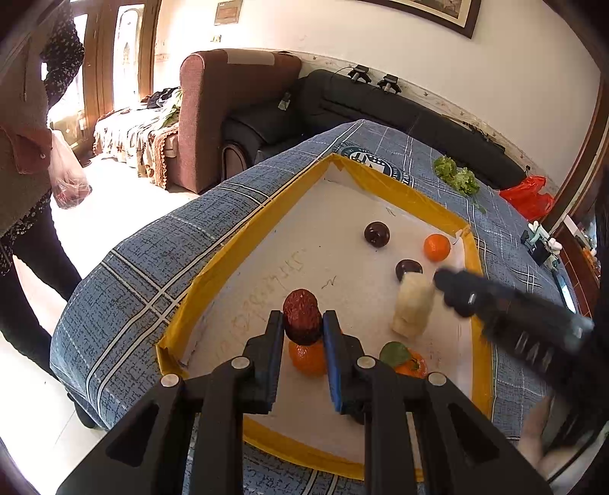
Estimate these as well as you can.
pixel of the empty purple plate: no empty purple plate in view
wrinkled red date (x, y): (301, 310)
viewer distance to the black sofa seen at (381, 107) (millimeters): 1228
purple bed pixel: not in view
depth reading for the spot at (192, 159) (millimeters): 1183
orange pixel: (308, 358)
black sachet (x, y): black sachet not visible
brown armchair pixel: (228, 114)
